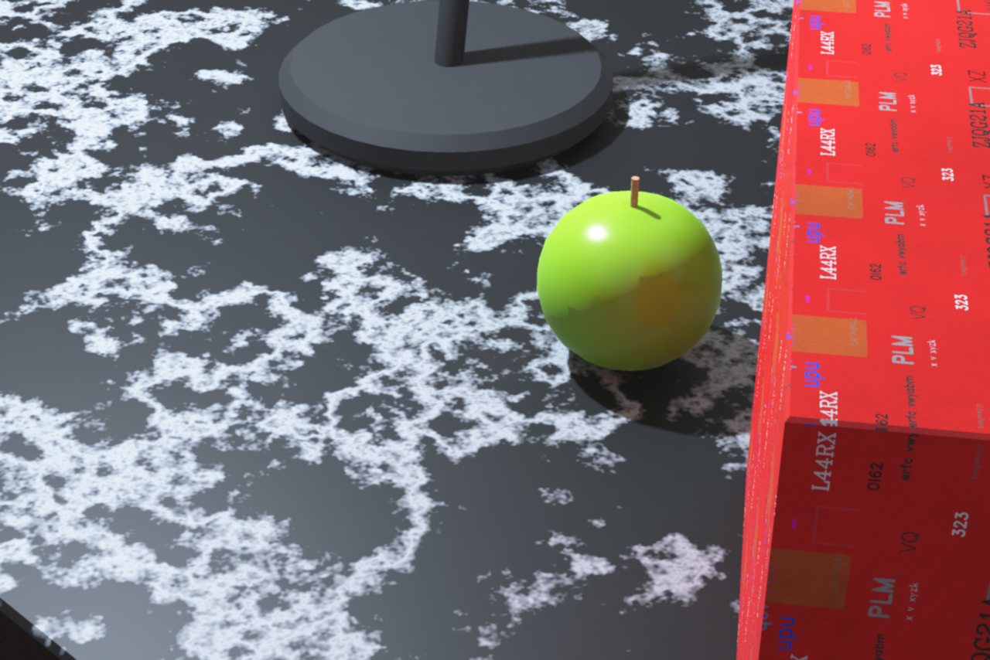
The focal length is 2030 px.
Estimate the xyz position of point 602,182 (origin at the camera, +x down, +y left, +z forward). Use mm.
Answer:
(-57, -41, 782)

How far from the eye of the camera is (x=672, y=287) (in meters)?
0.639

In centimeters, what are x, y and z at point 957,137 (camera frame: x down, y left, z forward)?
(-4.3, -10.3, 45.1)

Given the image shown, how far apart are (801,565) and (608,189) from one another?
0.413 metres

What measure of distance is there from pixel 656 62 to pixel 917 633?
521 mm

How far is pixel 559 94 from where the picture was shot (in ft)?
2.640

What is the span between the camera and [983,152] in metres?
0.445

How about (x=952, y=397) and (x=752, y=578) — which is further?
(x=752, y=578)

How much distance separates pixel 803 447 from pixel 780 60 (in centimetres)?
53.7

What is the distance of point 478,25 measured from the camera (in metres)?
0.859

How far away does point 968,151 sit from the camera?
0.445 meters

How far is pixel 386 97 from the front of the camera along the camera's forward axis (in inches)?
31.51

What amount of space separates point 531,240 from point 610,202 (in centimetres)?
9.2

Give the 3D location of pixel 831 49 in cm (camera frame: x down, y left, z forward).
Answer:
(-6.8, -8.1, 48.9)

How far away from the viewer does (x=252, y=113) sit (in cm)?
82.7

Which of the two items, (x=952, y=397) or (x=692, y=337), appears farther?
(x=692, y=337)

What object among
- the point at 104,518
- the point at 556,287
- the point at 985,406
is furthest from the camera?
the point at 556,287

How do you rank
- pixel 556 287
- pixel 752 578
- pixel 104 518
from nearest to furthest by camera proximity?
pixel 752 578, pixel 104 518, pixel 556 287

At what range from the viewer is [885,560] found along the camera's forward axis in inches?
14.68

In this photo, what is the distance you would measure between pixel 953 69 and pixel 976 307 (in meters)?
0.107

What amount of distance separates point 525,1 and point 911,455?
59.5cm

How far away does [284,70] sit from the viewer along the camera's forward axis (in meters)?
0.826
